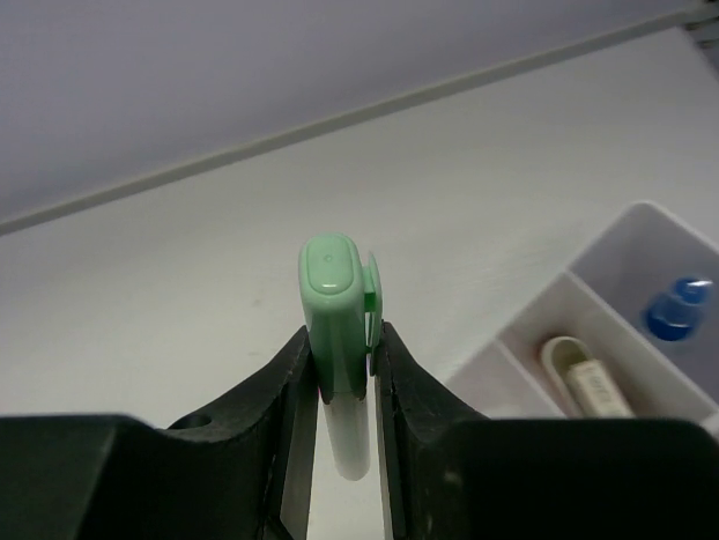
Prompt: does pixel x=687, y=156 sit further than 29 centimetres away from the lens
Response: yes

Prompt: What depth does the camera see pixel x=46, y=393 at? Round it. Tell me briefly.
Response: Roughly 46 centimetres.

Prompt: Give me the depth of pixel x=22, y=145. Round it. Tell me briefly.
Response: About 54 centimetres from the camera.

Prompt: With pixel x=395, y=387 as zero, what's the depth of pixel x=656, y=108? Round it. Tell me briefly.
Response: by 32 centimetres

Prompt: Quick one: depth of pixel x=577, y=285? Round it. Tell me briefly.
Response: Somewhere near 24 centimetres.

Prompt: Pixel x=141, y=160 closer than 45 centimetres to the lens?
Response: no

